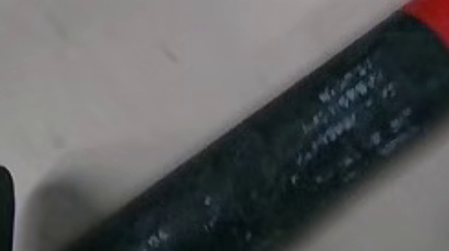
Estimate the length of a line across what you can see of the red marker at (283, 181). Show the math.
Real size ~ 1.7 cm
Edge pixels: (242, 122), (312, 221)
Size in pixels = sqrt((312 - 242)**2 + (221 - 122)**2) = 121 px
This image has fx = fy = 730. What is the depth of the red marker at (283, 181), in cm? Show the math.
Distance from the camera = focal length * real size / size in pixels = 730 * 1.7 / 121 = 10.3 cm
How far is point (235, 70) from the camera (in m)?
0.114
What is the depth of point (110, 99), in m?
0.114
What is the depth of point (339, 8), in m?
0.115
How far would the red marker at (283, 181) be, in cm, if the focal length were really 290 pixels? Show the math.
Distance from the camera = focal length * real size / size in pixels = 290 * 1.7 / 121 = 4.1 cm
